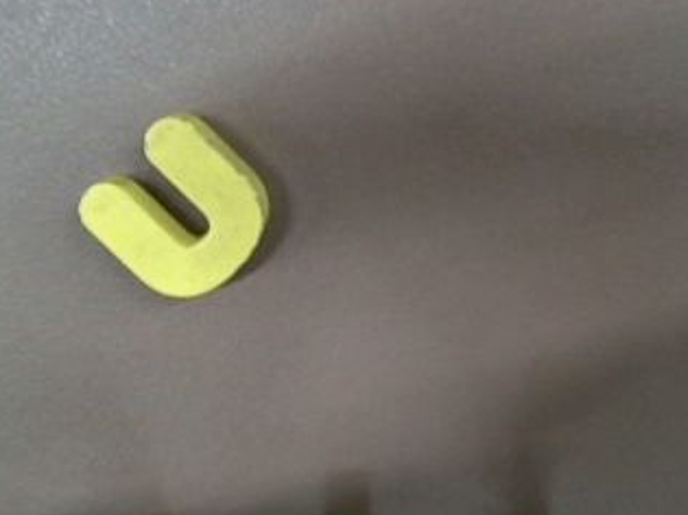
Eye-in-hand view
the spot at (97, 241) distance to camera - 5 inches
range to the spot at (20, 494) - 6 inches
range to the spot at (479, 22) - 5 inches
the spot at (123, 444) camera distance - 6 inches
the spot at (3, 219) z-depth - 5 inches
range to the spot at (243, 201) - 5 inches
the spot at (12, 149) depth - 5 inches
